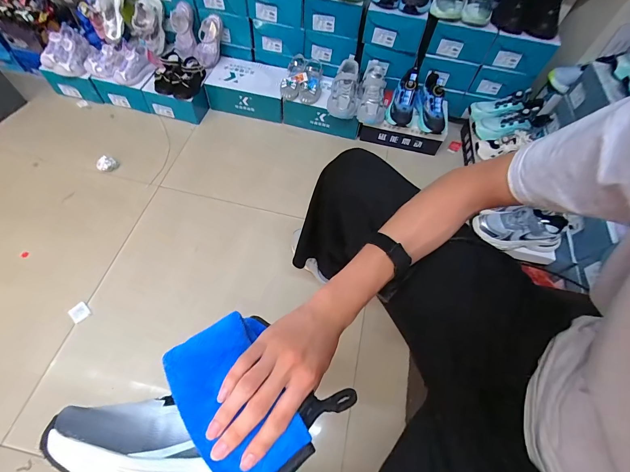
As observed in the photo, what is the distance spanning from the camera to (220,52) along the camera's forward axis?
1325mm

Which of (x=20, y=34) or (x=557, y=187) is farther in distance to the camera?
(x=20, y=34)

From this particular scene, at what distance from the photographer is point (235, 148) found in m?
1.379

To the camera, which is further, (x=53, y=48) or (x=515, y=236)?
(x=53, y=48)

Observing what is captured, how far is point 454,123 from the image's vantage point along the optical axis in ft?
4.309

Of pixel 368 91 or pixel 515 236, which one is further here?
pixel 368 91

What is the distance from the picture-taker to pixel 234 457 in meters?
0.278

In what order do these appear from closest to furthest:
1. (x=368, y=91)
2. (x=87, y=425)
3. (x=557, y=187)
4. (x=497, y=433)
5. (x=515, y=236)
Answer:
(x=87, y=425), (x=557, y=187), (x=497, y=433), (x=515, y=236), (x=368, y=91)

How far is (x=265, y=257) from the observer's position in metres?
1.017

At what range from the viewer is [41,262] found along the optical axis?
3.071 ft

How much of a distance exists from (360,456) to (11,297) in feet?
3.433

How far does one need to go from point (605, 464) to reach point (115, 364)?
965 millimetres

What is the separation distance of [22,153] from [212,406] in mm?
1403

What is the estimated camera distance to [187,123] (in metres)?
1.300

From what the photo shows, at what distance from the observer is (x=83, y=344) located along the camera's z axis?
2.663 feet

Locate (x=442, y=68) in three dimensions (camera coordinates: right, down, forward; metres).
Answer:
(0.473, -0.624, 1.137)

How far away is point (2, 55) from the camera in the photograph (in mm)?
1268

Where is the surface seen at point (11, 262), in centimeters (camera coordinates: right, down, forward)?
(-91.4, 8.0, 92.0)

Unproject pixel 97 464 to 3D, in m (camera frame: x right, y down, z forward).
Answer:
(-0.174, 0.183, 0.245)

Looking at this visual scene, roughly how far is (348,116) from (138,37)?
908 mm

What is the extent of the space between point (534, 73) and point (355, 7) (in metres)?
0.672

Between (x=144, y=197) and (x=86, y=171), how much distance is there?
9.77 inches

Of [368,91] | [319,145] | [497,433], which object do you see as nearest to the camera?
[497,433]
